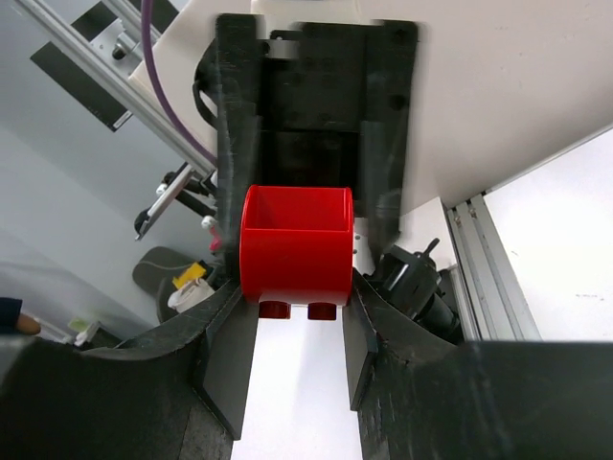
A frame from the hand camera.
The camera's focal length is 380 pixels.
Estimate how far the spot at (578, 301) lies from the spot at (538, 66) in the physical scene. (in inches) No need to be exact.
15 in
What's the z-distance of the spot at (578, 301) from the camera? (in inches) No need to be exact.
17 in
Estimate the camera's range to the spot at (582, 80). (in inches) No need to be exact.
23 in
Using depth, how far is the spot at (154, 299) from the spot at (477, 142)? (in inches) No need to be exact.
108 in
